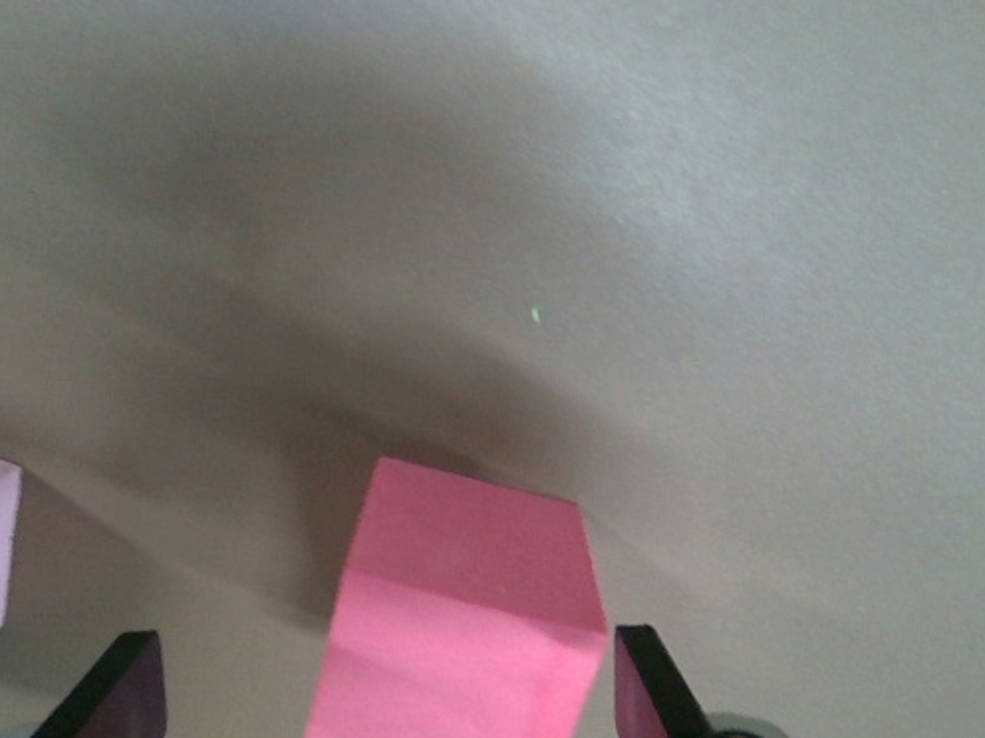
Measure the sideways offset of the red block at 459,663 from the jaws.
Relative to the jaws, the side-to-side position of the red block at 459,663 is 15 mm right.

